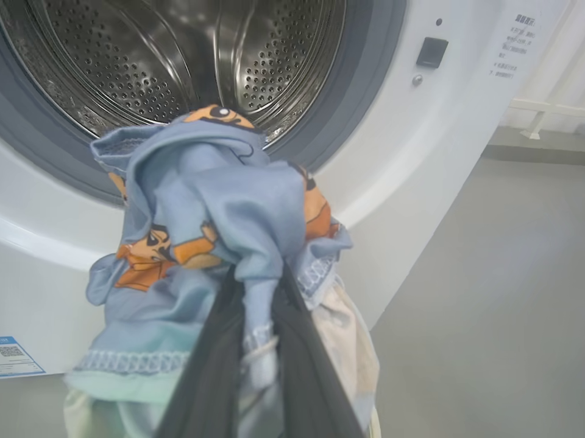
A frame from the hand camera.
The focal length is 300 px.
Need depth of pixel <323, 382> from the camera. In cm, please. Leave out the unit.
5.8
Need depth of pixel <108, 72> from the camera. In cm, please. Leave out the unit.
50.3
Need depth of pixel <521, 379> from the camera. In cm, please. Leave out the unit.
54.3
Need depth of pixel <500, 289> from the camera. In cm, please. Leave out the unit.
73.4
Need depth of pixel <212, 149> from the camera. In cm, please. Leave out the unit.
11.1
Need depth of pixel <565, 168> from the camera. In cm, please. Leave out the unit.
150.4
